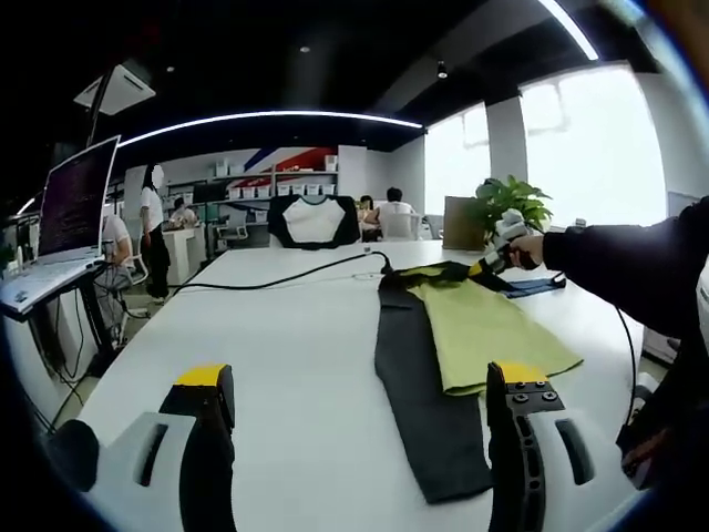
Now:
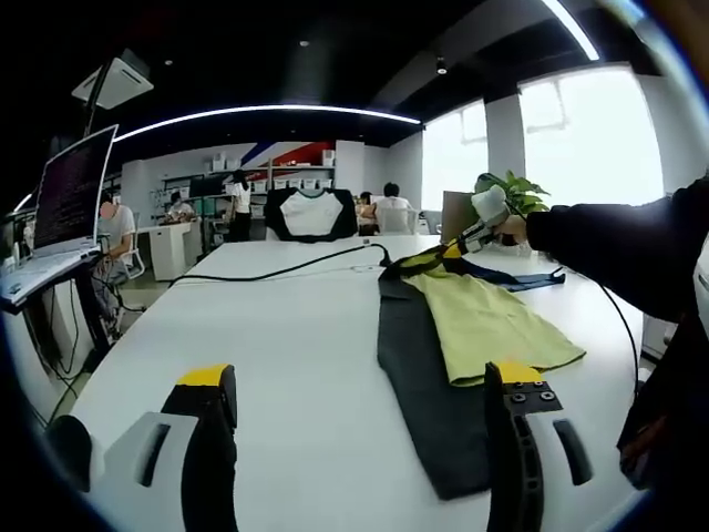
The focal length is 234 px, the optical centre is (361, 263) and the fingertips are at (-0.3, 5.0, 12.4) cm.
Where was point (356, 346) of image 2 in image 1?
[353, 355]
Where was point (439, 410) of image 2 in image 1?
[432, 418]
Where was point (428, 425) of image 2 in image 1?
[420, 433]
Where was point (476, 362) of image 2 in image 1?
[471, 372]
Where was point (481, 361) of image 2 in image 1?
[478, 368]
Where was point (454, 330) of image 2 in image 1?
[452, 339]
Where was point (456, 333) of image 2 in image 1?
[454, 341]
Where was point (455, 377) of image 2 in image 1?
[450, 386]
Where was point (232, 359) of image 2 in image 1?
[230, 361]
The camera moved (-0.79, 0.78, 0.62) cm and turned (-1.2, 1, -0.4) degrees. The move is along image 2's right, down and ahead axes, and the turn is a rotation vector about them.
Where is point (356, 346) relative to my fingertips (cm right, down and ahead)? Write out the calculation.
Match in image 1: (353, 355)
Lens distortion: small
Without the rotation = (353, 355) rotated by (1.2, -1, 0.4) degrees = (348, 349)
Disparity in x = 348 − 356 = -8 px, too small to triangulate
Depth by eye ≈ 25.6 cm
Right of the camera ≈ -0.7 cm
Down from the camera ≈ 9.5 cm
From the fingertips = (right, down, depth) − fingertips = (-0.7, 9.5, 25.6) − (-0.3, 5.0, 12.4) = (-0.4, 4.5, 13.2) cm
Is that point where the fingertips would close? no
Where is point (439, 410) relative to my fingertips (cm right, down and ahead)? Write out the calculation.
Match in image 1: (432, 418)
Lens distortion: too large to triangulate
Depth by eye ≈ 15.4 cm
Right of the camera ≈ 6.3 cm
Down from the camera ≈ 11.8 cm
From the fingertips = (right, down, depth) − fingertips = (6.3, 11.8, 15.4) − (-0.3, 5.0, 12.4) = (6.6, 6.8, 3.0) cm
Is that point where the fingertips would close? no
